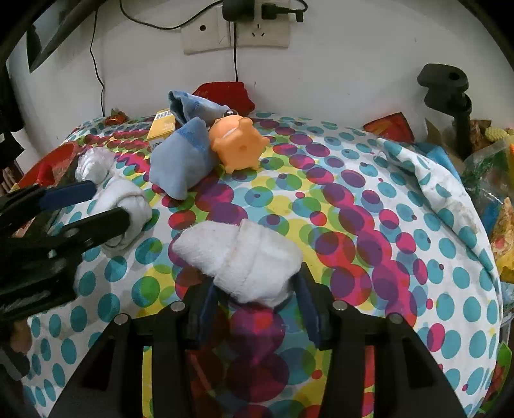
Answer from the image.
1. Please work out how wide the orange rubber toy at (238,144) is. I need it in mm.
41 millimetres.
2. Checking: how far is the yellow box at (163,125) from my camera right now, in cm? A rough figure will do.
17 centimetres.
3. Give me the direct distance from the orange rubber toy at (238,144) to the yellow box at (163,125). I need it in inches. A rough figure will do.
3 inches.
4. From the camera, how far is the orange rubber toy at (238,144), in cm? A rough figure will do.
16 centimetres.
